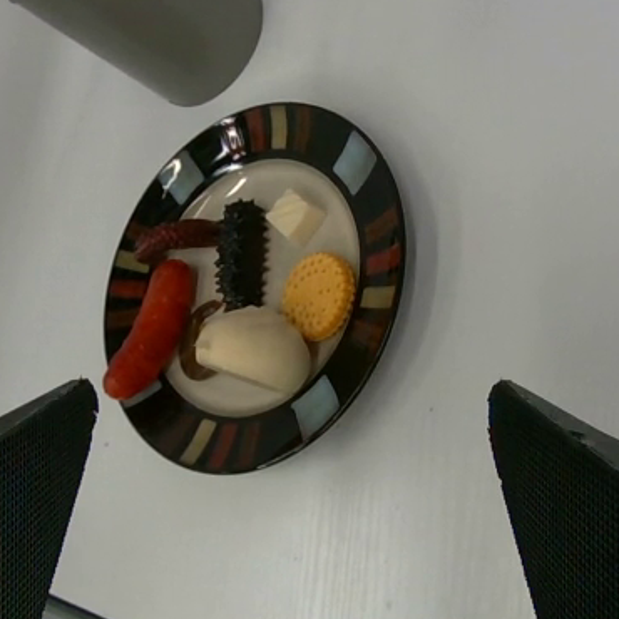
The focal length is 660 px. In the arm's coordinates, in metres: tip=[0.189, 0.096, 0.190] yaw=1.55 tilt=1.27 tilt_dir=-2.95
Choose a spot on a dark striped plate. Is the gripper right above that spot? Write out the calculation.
Dark striped plate: at (312, 149)
Spot straight below the gripper: (524, 453)
Offset right in the image ≈ -0.099 m
Offset up in the image ≈ 0.180 m
Image right, in the arm's axes = (cos(yaw), sin(yaw)) = (cos(1.55), sin(1.55)) = (0.021, 1.000)
Image up, in the arm's axes = (-sin(yaw), cos(yaw)) = (-1.000, 0.021)
Move = offset right × image right + offset up × image up = -0.099 × (0.021, 1.000) + 0.180 × (-1.000, 0.021) = (-0.182, -0.095) m
Goal = tip + move = (0.189, 0.096) + (-0.182, -0.095) = (0.007, 0.001) m
Distance to move = √((-0.182)² + (-0.095)²) = 0.205 m
Lined up (within 0.02 m)? 0.205 ≥ 0.02, so no
